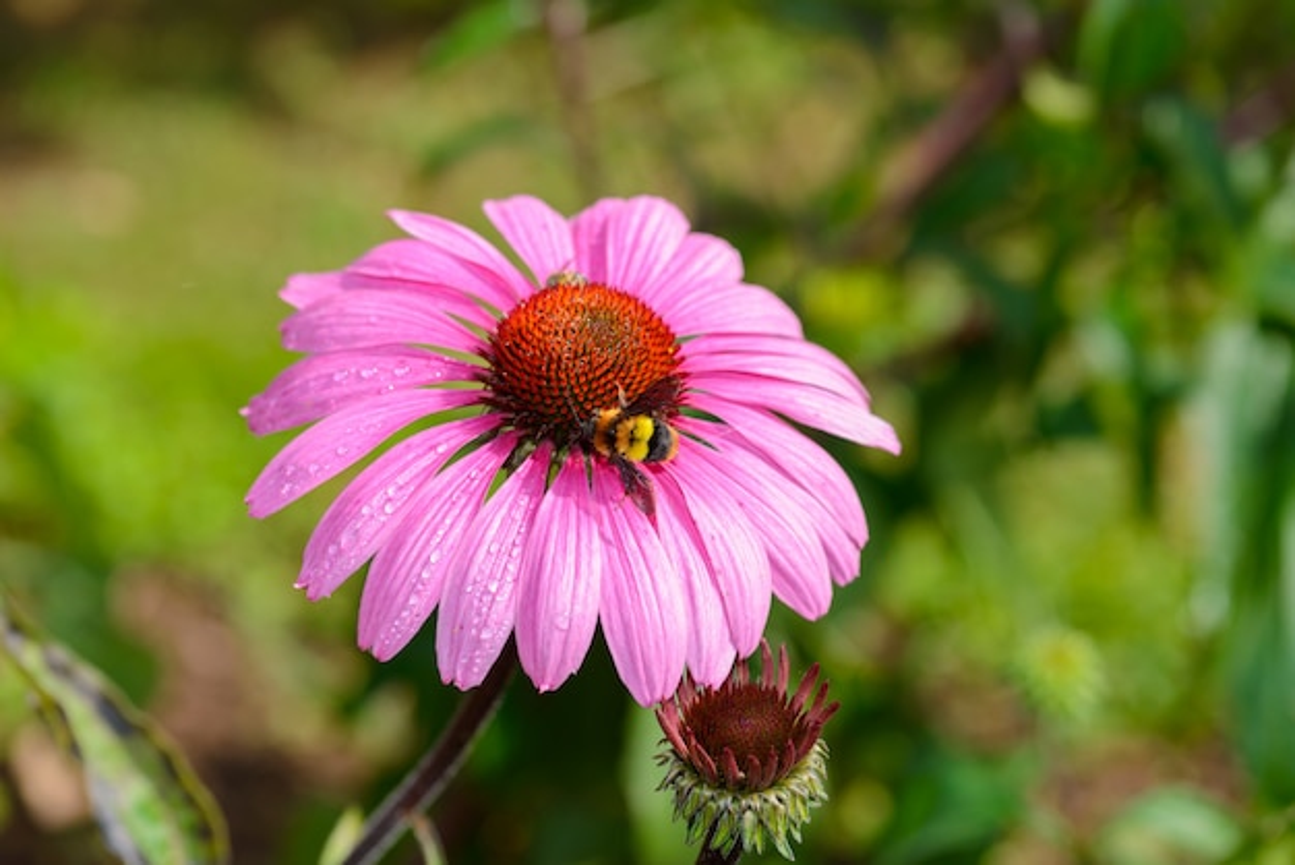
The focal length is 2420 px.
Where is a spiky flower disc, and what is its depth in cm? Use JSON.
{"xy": [747, 756], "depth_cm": 35.7}
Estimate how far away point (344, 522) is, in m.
0.37
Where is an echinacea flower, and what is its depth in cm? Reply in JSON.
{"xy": [567, 445], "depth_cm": 40.4}
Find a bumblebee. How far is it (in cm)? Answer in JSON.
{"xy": [638, 437], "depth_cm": 38.7}
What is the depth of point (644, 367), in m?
0.41
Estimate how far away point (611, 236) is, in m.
0.44
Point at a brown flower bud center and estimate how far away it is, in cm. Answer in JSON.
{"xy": [743, 721], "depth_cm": 36.1}
